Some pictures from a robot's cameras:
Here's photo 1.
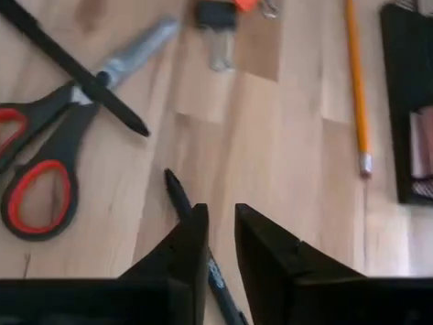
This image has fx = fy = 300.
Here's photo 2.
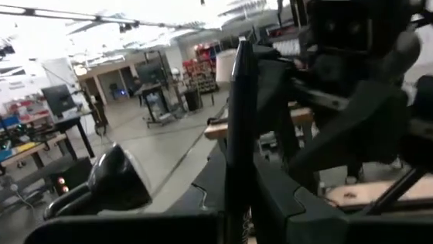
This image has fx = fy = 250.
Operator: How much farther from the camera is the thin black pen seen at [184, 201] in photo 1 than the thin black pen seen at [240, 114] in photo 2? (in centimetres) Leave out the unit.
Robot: 10.8
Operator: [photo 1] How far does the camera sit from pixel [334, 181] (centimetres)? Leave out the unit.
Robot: 24.5
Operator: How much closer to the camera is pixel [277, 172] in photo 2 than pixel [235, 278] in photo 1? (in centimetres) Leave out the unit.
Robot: 11.4
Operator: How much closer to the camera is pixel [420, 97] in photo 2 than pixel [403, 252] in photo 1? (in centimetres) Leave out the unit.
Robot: 8.9
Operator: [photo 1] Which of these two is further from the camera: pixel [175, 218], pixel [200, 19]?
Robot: pixel [200, 19]
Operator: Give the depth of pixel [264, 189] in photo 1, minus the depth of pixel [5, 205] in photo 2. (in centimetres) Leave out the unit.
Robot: -278.2
